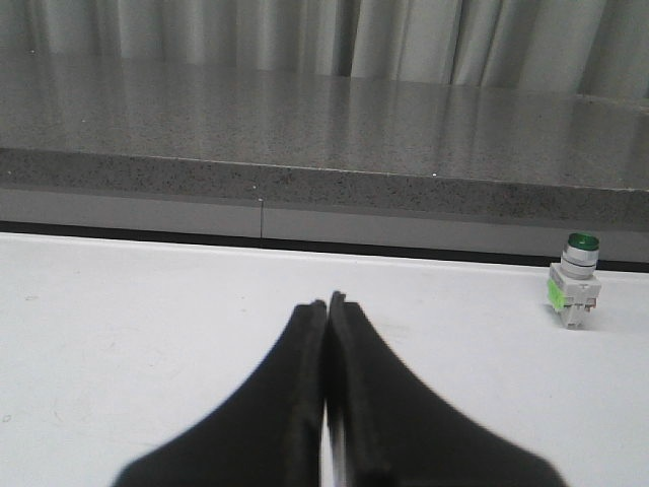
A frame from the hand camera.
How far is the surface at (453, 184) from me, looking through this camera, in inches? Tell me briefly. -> The distance from the camera to the surface at (453, 184) is 19.9 in.
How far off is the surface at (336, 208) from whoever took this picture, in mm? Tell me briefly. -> The surface at (336, 208) has a depth from the camera of 527 mm.
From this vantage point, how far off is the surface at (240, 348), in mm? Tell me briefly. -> The distance from the camera to the surface at (240, 348) is 396 mm.
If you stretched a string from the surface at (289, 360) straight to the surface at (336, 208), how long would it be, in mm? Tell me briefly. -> The Euclidean distance from the surface at (289, 360) to the surface at (336, 208) measures 437 mm.
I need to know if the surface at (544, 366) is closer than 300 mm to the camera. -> No.
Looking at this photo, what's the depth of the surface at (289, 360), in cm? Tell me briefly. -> The surface at (289, 360) appears at a camera distance of 9.2 cm.
